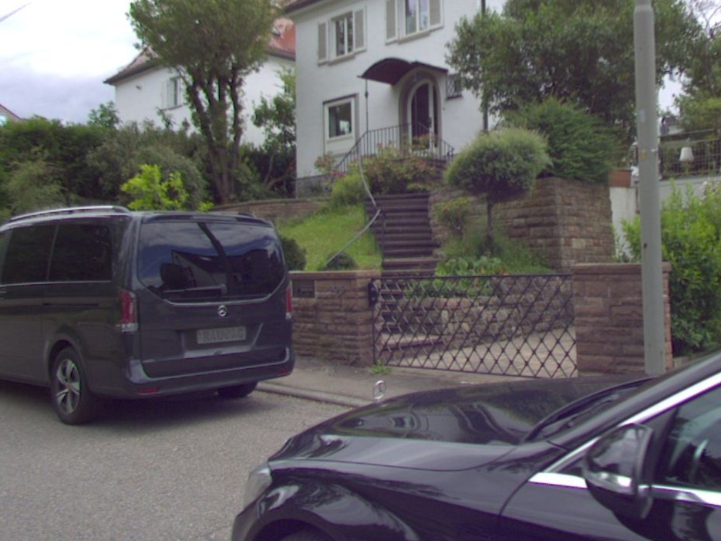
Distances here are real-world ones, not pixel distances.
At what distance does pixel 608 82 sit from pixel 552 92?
1.67 metres

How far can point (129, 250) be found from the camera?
6.52 m

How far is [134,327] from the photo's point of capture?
21.4ft

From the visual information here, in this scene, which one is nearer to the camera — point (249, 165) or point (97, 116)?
point (97, 116)

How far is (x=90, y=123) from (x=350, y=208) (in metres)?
11.1

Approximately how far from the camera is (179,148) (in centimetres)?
2216

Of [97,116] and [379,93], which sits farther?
[97,116]

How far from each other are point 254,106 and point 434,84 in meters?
11.7

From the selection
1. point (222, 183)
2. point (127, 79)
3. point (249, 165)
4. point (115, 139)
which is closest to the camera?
point (115, 139)

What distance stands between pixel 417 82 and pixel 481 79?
18.2ft

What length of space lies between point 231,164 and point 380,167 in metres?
6.80

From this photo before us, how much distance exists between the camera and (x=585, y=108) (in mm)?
13983

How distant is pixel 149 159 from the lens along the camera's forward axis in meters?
19.5

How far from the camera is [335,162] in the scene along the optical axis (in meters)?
22.2

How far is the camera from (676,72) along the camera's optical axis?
14.7 meters

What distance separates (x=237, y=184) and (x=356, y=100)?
4.82 m

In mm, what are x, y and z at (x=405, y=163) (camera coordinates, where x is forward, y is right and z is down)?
(19779, 1205, -2673)

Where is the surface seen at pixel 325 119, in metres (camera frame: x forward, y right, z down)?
(25.27, -1.10, -4.83)

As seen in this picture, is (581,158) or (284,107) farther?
(284,107)

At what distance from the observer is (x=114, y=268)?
6390 millimetres

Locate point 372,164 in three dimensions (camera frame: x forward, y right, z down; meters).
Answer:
(20.56, 0.33, -2.76)

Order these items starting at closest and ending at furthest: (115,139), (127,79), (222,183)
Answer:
(115,139) < (222,183) < (127,79)

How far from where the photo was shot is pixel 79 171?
2402cm
